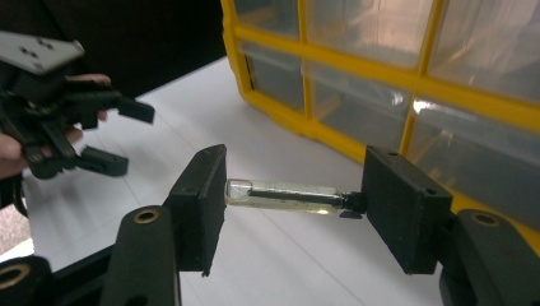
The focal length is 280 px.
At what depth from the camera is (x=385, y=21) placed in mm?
207

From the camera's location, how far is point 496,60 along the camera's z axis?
0.17m

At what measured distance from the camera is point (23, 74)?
0.756ft

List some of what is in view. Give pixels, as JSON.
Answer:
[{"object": "table", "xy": [127, 211]}, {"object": "small glass vial", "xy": [287, 195]}]

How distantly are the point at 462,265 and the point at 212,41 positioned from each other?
1.39m

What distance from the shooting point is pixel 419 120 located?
0.712 ft

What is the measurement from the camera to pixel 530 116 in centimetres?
16.1

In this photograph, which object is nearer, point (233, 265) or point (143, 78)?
point (233, 265)

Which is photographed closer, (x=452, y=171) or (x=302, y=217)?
(x=452, y=171)

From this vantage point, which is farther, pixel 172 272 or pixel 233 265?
pixel 233 265

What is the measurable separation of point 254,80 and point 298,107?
0.310 feet

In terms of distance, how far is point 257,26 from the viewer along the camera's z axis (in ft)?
1.07

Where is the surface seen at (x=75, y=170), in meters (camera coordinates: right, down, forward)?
(-0.261, 0.024, 0.370)

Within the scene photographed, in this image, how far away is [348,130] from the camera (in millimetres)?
302

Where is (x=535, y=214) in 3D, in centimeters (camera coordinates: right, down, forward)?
(18.6, 4.3, 19.2)

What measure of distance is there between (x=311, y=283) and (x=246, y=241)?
0.07 meters

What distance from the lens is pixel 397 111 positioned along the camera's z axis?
0.753 feet

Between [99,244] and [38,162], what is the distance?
9.8 cm
